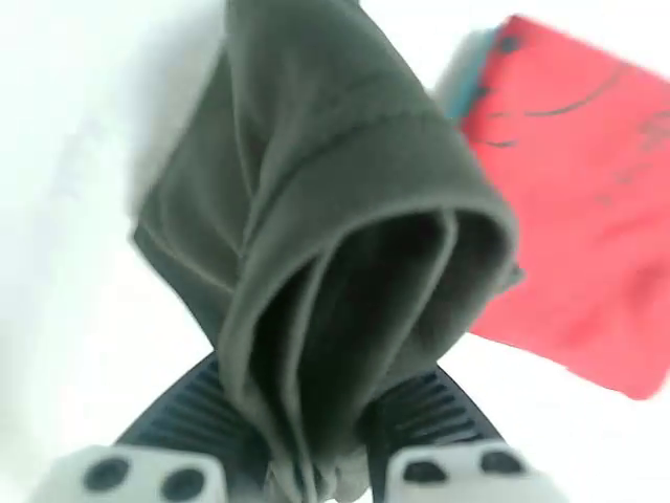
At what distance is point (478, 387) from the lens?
27.8 cm

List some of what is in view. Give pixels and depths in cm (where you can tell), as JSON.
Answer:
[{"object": "red shirt", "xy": [571, 200], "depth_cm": 21.9}, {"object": "cloth", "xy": [335, 304]}]

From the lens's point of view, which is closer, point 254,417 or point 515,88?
point 254,417

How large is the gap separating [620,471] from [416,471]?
0.295 metres

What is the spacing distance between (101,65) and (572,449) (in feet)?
1.100

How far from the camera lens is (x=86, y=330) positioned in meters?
0.246

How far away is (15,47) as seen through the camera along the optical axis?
21.4 centimetres

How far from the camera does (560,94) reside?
8.30 inches

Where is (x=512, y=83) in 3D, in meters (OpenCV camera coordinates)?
(0.073, -0.074, 0.209)

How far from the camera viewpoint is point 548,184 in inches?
8.49

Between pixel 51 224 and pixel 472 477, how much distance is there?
9.21 inches

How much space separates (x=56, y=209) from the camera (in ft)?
0.757

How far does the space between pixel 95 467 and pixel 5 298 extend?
0.213m

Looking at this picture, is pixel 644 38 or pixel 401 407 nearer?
pixel 401 407

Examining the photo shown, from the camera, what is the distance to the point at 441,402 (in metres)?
0.095

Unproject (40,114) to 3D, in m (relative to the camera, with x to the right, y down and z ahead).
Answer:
(-0.143, -0.064, 0.221)

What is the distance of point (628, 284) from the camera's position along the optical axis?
0.758 ft

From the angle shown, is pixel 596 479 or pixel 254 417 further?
pixel 596 479
